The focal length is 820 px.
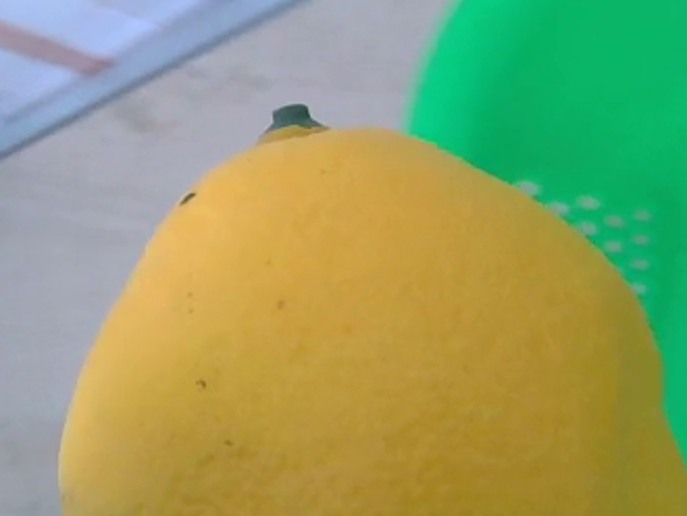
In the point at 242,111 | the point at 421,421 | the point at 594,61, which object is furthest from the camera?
the point at 242,111

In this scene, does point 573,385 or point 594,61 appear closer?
point 573,385

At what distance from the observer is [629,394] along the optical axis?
0.242 ft

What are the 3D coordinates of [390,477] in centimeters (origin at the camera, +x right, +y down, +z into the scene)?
(0.4, 1.7, 6.5)

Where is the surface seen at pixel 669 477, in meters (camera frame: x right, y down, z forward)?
(0.031, 0.021, 0.075)

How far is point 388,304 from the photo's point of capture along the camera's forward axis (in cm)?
7.0

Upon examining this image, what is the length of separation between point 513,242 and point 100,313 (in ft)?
1.491

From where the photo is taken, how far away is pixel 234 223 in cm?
7.6

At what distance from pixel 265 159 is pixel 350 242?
0.014 m

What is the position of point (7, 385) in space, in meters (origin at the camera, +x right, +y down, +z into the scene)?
(-0.230, 0.088, 0.578)

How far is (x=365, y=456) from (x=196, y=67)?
0.421 metres

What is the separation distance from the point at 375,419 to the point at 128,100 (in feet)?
1.565

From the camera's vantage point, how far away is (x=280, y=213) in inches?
2.96

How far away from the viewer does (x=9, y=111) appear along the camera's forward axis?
649 mm

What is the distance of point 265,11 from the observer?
43.8cm

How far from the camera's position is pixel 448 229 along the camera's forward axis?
0.244ft

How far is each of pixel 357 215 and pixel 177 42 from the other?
450 millimetres

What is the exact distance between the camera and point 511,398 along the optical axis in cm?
6.7

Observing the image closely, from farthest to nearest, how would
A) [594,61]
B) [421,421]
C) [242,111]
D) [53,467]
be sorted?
[53,467] → [242,111] → [594,61] → [421,421]

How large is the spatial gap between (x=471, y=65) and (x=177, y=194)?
0.939 ft

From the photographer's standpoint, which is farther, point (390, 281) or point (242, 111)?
point (242, 111)

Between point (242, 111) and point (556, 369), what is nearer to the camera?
point (556, 369)

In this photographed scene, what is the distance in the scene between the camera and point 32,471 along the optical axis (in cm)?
53.8
